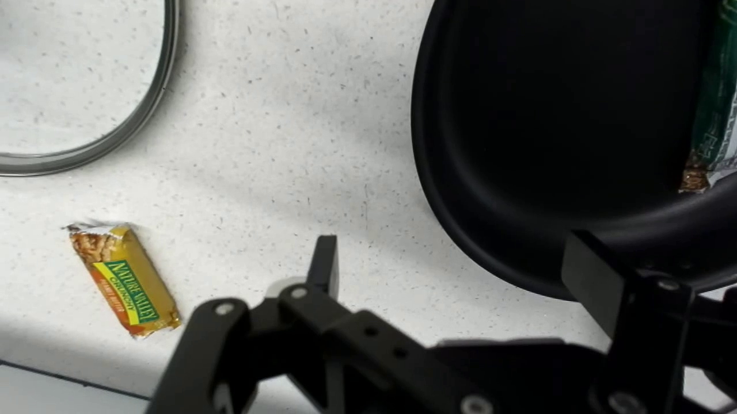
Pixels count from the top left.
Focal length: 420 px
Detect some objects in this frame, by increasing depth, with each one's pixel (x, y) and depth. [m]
1. black frying pan: [534, 122]; 0.268 m
2. yellow granola bar: [114, 257]; 0.312 m

